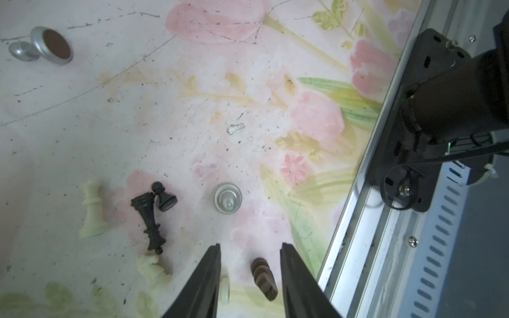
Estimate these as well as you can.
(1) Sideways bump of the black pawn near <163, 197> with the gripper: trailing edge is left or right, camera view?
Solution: right
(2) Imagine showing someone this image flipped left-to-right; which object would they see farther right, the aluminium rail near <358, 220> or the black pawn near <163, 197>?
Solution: the black pawn
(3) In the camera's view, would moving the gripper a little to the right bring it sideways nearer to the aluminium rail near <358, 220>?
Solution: yes
